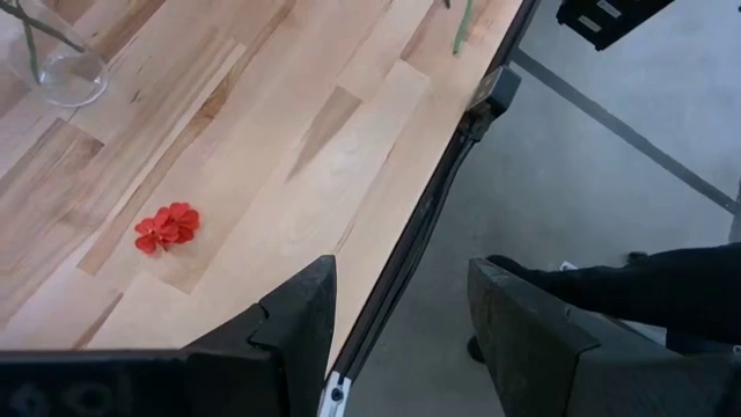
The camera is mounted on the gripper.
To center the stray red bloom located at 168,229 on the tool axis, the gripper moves 18.5 cm left and 6.8 cm down.
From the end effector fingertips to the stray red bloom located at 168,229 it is 27.8 cm.
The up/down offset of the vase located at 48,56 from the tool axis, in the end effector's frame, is 7.2 cm up.
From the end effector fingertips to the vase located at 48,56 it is 39.8 cm.
